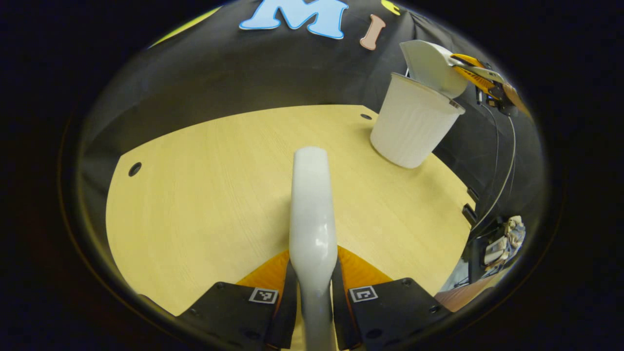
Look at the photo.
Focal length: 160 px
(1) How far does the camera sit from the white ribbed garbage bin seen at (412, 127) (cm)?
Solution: roughly 33.7 centimeters
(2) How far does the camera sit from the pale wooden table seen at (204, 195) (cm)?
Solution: roughly 24.6 centimeters
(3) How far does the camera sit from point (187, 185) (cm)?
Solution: roughly 24.9 centimeters
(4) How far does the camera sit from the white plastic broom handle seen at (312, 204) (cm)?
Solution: roughly 12.7 centimeters
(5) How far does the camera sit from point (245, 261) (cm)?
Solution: roughly 18.6 centimeters
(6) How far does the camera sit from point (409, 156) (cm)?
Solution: roughly 40.7 centimeters
